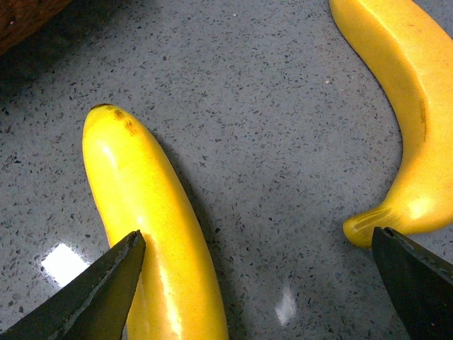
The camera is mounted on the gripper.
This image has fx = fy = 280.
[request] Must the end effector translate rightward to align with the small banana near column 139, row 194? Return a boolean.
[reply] false
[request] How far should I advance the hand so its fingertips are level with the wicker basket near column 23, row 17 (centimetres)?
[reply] about 9.7 centimetres
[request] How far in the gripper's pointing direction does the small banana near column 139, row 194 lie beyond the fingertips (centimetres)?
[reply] about 1.8 centimetres
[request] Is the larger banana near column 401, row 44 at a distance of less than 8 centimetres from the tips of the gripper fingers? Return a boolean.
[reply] false
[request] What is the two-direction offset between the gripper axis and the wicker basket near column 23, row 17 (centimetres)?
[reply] 11.8 centimetres left; 6.7 centimetres up
